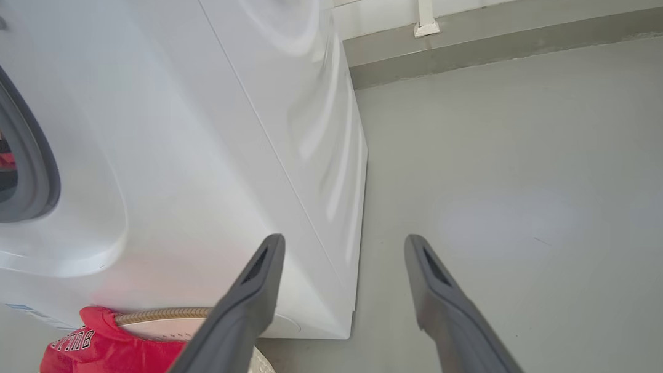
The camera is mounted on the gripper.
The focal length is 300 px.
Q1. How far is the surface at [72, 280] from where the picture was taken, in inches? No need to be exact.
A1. Maybe 14 in.

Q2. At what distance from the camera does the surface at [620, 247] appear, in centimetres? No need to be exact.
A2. Looks like 40 cm.

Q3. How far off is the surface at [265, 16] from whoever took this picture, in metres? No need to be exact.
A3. 0.25 m from the camera.

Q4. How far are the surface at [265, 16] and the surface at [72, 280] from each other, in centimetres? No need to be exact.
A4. Best guess: 38 cm.

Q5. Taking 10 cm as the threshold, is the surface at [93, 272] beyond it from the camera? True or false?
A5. True

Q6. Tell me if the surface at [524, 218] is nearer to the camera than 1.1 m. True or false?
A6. True

